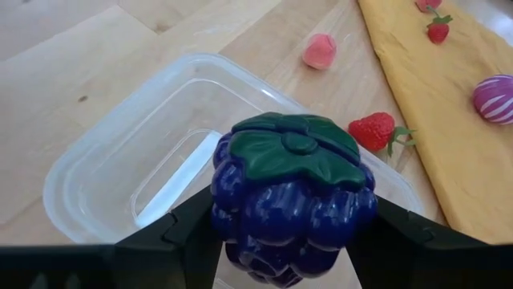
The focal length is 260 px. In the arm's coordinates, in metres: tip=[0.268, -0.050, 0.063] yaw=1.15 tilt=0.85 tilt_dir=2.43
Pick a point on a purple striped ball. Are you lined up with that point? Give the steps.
Purple striped ball: at (494, 89)
Where the gripper would land if it went straight down: (282, 191)
Error right in the image ≈ 0.259 m
Error up in the image ≈ 0.141 m
Image right, in the arm's axes = (cos(yaw), sin(yaw)) = (cos(1.15), sin(1.15)) = (0.408, 0.913)
Image up, in the arm's axes = (-sin(yaw), cos(yaw)) = (-0.913, 0.408)
Move = error right × image right + error up × image up = 0.259 × (0.408, 0.913) + 0.141 × (-0.913, 0.408) = (-0.023, 0.294) m
Target = tip + move = (0.268, -0.050) + (-0.023, 0.294) = (0.245, 0.244) m
Distance to move = √((-0.023)² + 0.294²) = 0.295 m
Lined up (within 0.02 m)? 0.295 ≥ 0.02, so no
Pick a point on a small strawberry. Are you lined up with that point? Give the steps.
Small strawberry: at (438, 27)
Where the gripper would land if it went straight down: (282, 191)
Error right in the image ≈ 0.241 m
Error up in the image ≈ 0.243 m
Image right, in the arm's axes = (cos(yaw), sin(yaw)) = (cos(1.15), sin(1.15)) = (0.408, 0.913)
Image up, in the arm's axes = (-sin(yaw), cos(yaw)) = (-0.913, 0.408)
Move = error right × image right + error up × image up = 0.241 × (0.408, 0.913) + 0.243 × (-0.913, 0.408) = (-0.124, 0.319) m
Target = tip + move = (0.268, -0.050) + (-0.124, 0.319) = (0.144, 0.269) m
Distance to move = √((-0.124)² + 0.319²) = 0.342 m
Lined up (within 0.02 m)? 0.342 ≥ 0.02, so no
